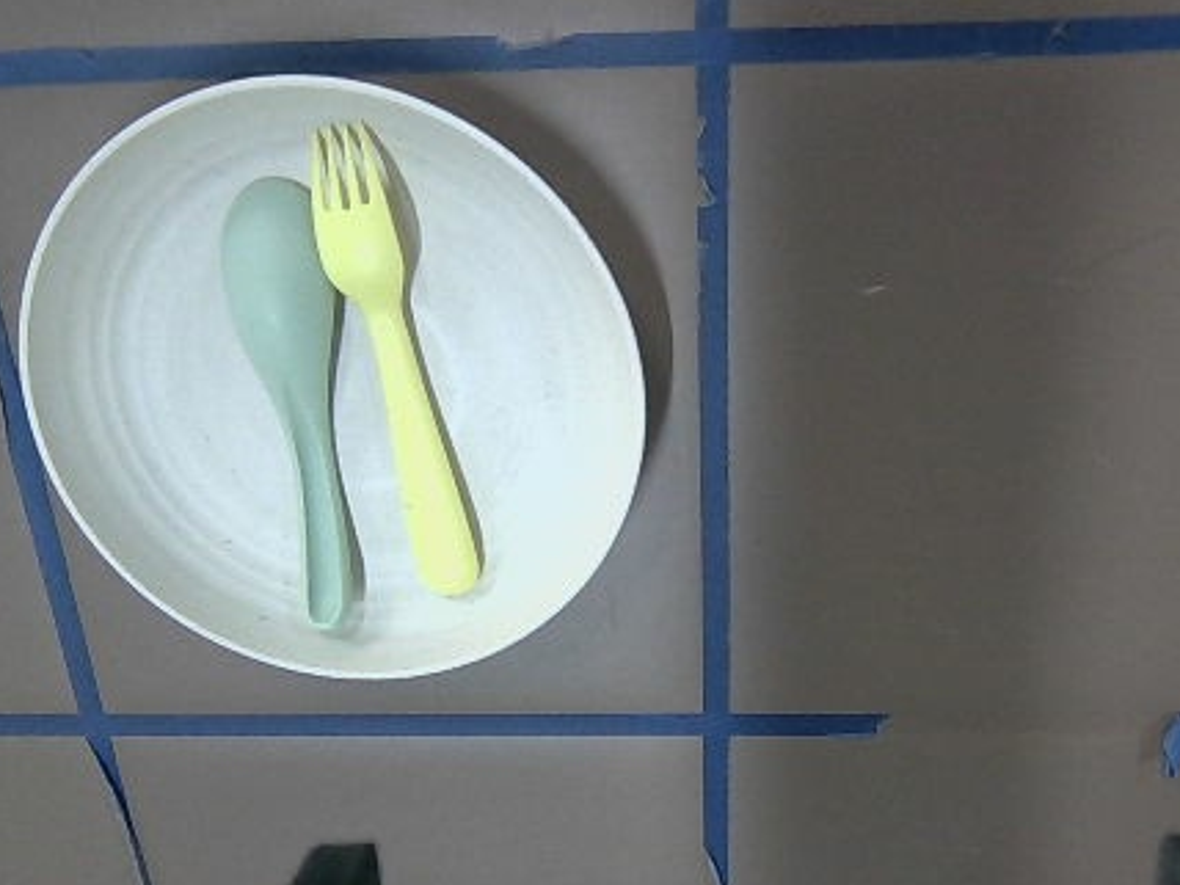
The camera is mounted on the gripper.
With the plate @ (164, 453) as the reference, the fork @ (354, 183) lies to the right in the picture.
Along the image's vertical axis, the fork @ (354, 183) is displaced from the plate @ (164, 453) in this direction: up.
